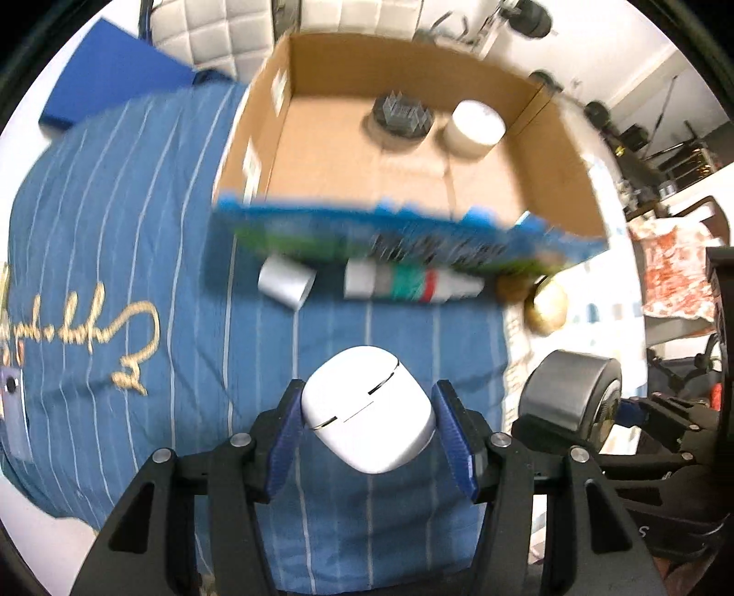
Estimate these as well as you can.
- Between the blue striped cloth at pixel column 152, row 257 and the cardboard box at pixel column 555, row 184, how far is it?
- roughly 47.9cm
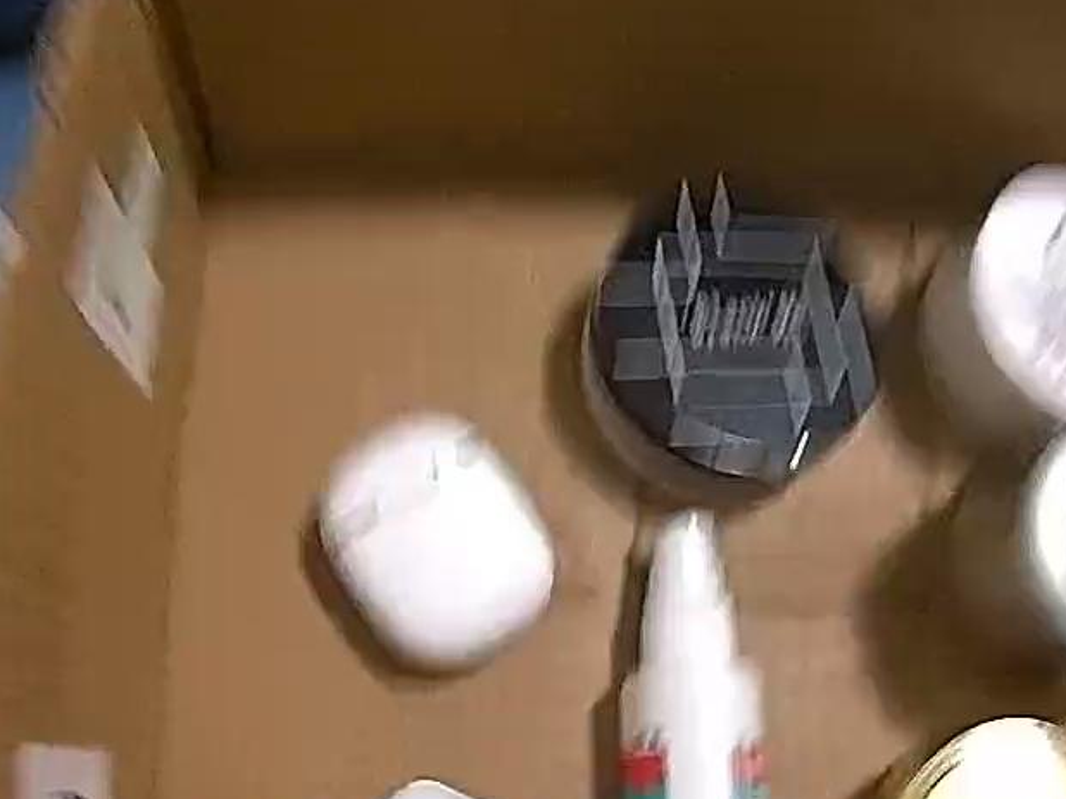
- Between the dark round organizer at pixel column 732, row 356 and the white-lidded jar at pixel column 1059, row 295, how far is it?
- roughly 9.0cm
